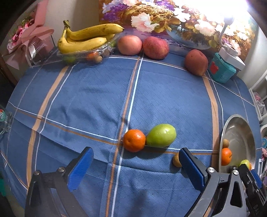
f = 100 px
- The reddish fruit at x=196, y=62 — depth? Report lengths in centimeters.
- 21.3 centimeters
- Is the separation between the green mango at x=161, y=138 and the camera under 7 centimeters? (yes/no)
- no
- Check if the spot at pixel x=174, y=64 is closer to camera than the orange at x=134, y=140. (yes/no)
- no
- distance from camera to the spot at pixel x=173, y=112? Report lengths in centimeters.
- 19.7 centimeters
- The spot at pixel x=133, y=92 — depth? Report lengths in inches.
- 8.3 inches
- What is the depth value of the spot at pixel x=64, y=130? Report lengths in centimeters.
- 17.1 centimeters
